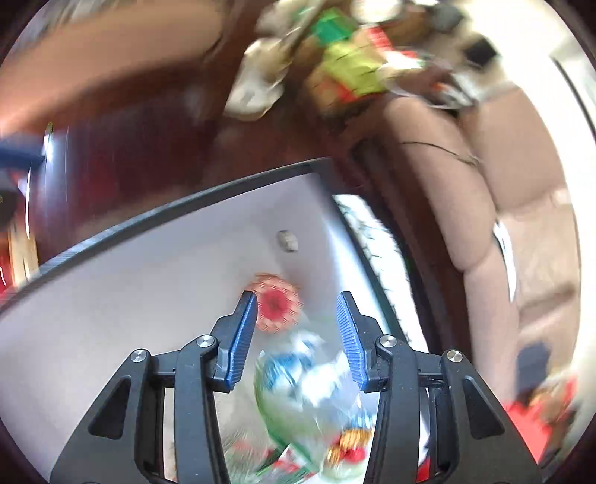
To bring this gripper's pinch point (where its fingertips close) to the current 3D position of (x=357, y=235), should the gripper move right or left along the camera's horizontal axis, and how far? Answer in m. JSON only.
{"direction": "right", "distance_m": 0.036}

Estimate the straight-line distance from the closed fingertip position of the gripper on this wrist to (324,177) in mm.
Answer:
75

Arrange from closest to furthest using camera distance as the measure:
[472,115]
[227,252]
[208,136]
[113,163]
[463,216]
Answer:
[227,252] < [113,163] < [463,216] < [208,136] < [472,115]

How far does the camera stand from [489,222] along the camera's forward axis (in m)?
0.664

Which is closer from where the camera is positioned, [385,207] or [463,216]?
[463,216]

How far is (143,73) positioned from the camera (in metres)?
0.322

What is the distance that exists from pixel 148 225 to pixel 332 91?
1050 mm

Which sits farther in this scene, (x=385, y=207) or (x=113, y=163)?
(x=385, y=207)

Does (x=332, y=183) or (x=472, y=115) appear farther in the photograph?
(x=472, y=115)

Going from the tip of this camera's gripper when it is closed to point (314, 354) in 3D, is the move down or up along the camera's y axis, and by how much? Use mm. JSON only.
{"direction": "down", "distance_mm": 43}

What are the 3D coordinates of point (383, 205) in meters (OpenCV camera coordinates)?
(0.363, -0.145, 0.904)

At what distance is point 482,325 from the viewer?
1.942 feet

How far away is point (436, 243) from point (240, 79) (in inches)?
35.70

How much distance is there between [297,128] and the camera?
2.786 ft

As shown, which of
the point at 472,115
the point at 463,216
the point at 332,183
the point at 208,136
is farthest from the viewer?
the point at 472,115

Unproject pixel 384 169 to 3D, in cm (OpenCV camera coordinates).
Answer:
(33.6, -27.0, 80.9)

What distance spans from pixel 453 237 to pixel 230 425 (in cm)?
75.5

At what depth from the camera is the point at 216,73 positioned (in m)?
0.462

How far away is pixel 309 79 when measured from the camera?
95.3cm

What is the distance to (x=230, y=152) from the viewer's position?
27.04 inches

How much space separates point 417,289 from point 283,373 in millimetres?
897

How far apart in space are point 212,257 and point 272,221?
0.062m

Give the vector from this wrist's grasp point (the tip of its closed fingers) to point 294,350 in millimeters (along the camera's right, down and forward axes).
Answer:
(-2, 37, 12)

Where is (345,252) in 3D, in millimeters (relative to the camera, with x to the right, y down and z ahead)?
(31, 8, 146)

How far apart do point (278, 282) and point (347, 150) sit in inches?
35.29

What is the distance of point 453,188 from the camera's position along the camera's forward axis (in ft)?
1.912

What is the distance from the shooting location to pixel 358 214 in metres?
0.283
